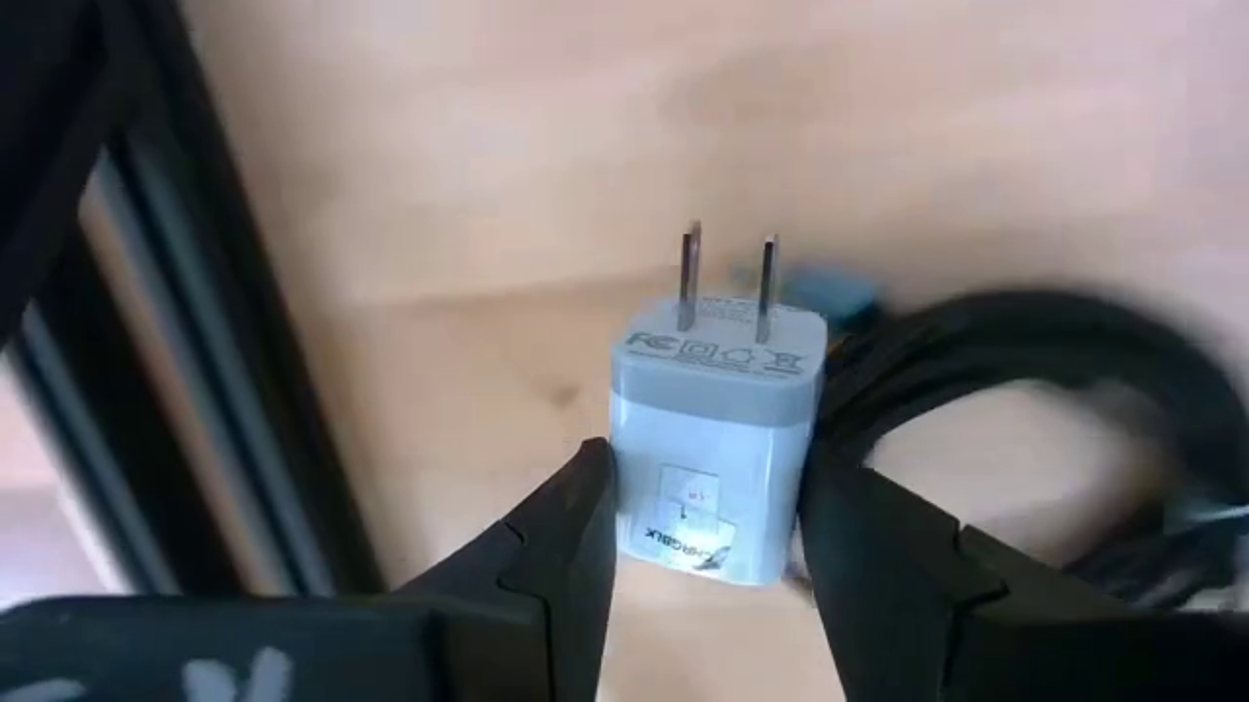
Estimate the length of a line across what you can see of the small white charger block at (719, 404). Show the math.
Actual size ≈ 2.9 cm
Endpoints: (613, 384), (812, 423)
Size in the image = sqrt((812 - 613)^2 + (423 - 384)^2) = 203 px
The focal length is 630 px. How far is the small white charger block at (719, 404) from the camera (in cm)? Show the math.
Distance = focal length * actual size / size in the image = 630 * 2.9 / 203 = 9.0 cm
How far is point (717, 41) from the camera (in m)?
0.122
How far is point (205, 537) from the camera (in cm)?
18.6
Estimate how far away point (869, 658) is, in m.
0.076
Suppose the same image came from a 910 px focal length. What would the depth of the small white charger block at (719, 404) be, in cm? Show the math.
Distance = focal length * actual size / size in the image = 910 * 2.9 / 203 = 13.0 cm
